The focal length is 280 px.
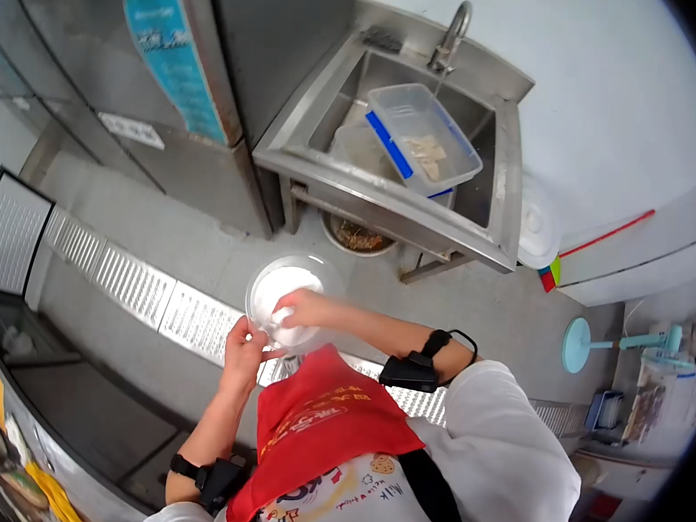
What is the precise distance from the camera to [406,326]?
361 mm

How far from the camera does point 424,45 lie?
2.655 feet

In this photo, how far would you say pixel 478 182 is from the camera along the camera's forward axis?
907 mm

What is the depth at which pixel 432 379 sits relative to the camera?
30.7 centimetres

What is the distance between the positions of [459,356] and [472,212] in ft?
2.48

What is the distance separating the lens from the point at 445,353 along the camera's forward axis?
33.9cm

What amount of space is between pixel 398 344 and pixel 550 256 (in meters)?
1.30

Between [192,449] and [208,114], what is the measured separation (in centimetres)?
53.5

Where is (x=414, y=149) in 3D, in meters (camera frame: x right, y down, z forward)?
(0.209, -0.336, 0.778)

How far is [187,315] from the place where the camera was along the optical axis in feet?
3.98

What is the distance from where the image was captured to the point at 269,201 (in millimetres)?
890

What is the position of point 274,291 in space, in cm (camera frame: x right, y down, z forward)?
(-12.6, 5.4, 46.4)

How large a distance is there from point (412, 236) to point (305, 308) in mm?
571

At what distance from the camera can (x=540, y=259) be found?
1.18m

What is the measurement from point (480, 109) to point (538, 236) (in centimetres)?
68.5

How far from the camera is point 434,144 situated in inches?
32.42

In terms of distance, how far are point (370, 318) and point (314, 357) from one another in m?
0.51

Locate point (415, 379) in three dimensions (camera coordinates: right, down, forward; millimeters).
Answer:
(85, 145, 308)
